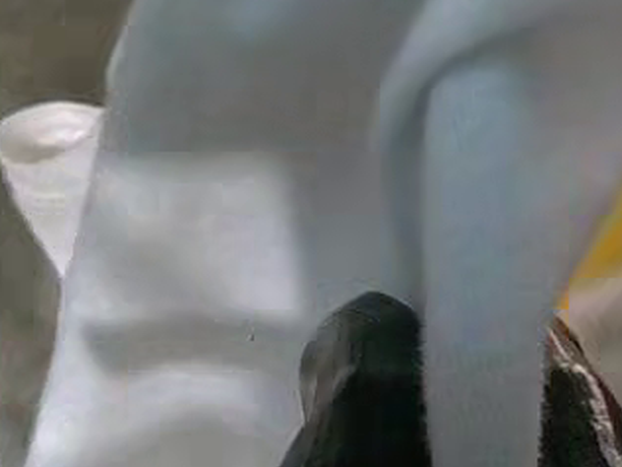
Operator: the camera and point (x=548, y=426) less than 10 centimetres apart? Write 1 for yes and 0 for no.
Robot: 1
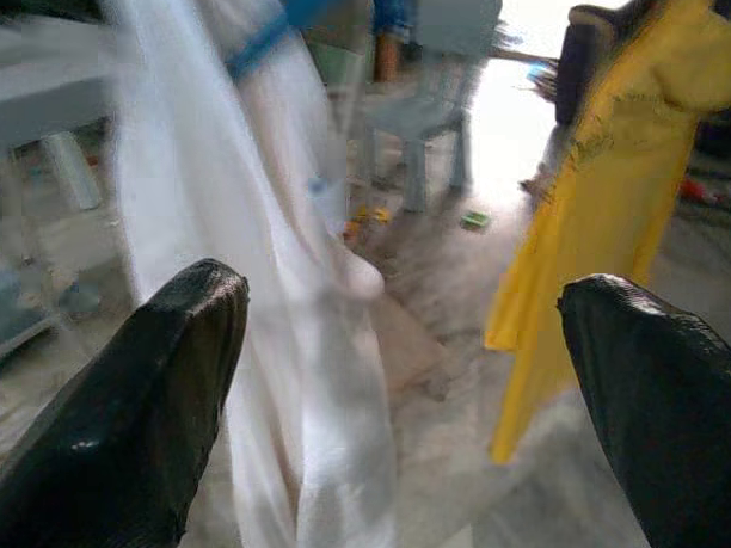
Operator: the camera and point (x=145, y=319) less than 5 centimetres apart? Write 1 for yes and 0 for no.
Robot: 0
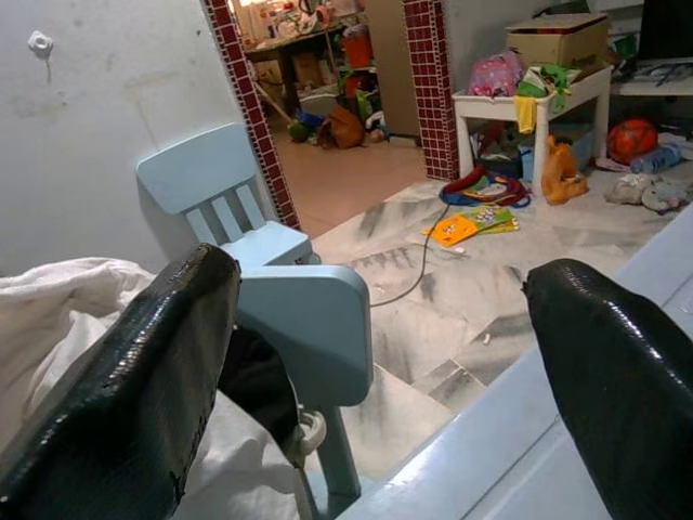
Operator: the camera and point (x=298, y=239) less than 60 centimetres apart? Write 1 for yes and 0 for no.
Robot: 0
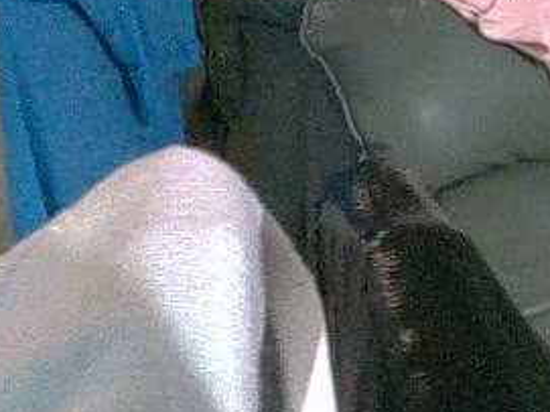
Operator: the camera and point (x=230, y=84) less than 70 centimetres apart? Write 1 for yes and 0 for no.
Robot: 0
